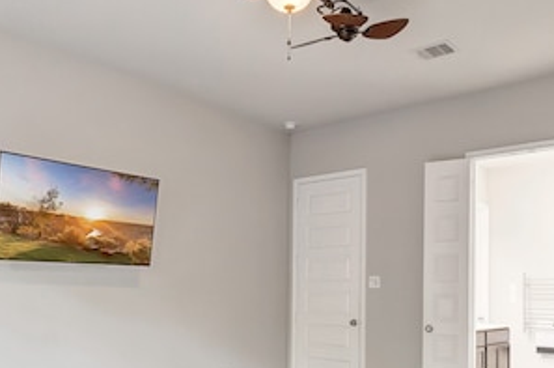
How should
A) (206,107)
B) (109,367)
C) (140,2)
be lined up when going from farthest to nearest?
(206,107) → (109,367) → (140,2)

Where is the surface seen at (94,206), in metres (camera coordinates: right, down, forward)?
(-1.38, 0.18, 4.05)

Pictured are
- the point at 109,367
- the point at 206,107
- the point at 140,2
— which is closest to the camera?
the point at 140,2

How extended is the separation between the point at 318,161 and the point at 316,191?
1.06 ft

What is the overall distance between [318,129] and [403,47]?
2067 millimetres

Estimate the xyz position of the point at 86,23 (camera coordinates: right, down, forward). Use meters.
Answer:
(-1.29, -1.06, 3.83)

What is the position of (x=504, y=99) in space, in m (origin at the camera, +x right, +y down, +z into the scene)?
(1.93, -0.68, 4.92)

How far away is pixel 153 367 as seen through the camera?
4517 mm

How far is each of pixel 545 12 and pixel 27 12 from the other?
130 inches

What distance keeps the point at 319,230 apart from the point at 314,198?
36 cm

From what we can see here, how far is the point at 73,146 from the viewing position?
4.26 meters

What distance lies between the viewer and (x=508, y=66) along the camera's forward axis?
4.50 metres

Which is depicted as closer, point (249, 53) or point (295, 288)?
point (249, 53)

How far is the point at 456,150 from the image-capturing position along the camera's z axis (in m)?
5.11

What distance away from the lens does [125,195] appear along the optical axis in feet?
14.0

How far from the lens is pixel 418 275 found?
5125mm

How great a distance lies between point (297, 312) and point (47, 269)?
2.88m

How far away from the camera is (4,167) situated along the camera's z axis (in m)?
3.51

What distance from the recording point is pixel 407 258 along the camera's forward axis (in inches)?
206

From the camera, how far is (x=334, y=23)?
3.29 meters

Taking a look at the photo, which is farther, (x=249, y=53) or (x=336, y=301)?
(x=336, y=301)

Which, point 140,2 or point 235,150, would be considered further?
point 235,150

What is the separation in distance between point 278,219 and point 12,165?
309cm
